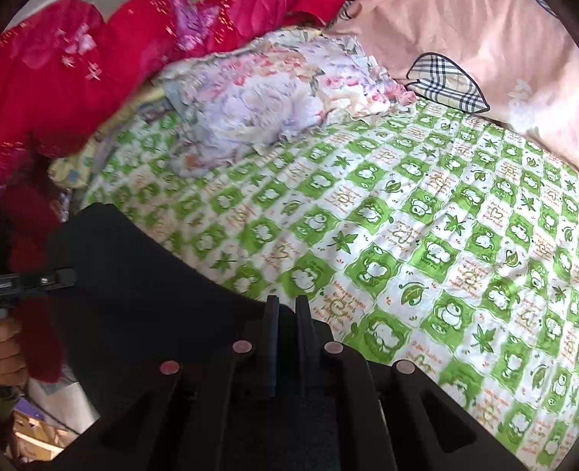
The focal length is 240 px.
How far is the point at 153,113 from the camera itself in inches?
14.59

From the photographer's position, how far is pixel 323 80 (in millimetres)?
363

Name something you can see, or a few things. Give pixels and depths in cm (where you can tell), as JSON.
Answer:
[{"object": "pink sheet", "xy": [477, 38]}, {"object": "crumpled floral cloth", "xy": [264, 103], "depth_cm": 34.8}, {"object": "pants", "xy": [135, 278]}]

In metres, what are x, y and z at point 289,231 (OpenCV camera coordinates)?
(0.000, -0.004, 0.249)

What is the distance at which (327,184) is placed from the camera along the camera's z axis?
0.28 metres

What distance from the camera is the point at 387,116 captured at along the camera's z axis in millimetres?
359

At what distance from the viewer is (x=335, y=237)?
0.750 ft

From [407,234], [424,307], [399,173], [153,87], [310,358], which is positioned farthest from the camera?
[153,87]

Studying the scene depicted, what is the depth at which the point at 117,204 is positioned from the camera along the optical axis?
336 mm

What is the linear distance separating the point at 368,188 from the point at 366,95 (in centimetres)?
25.1

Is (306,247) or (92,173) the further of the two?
(92,173)

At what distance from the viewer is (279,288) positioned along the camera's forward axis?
20.5 cm

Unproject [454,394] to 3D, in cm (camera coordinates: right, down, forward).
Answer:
(11.8, 11.1, 10.6)

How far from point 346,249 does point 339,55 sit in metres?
0.44

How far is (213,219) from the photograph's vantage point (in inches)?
11.28

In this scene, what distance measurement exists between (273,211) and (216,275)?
0.10 metres

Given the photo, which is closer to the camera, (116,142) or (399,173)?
(399,173)

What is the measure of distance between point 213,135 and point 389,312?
0.36 metres
